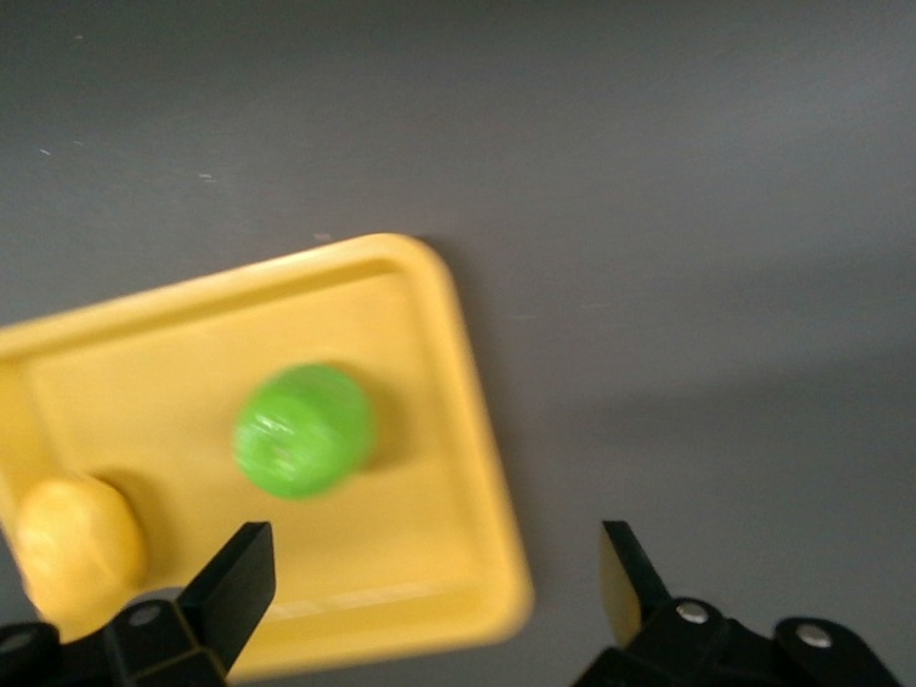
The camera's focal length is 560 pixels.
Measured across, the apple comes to 79 millimetres.
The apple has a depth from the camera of 278 millimetres.
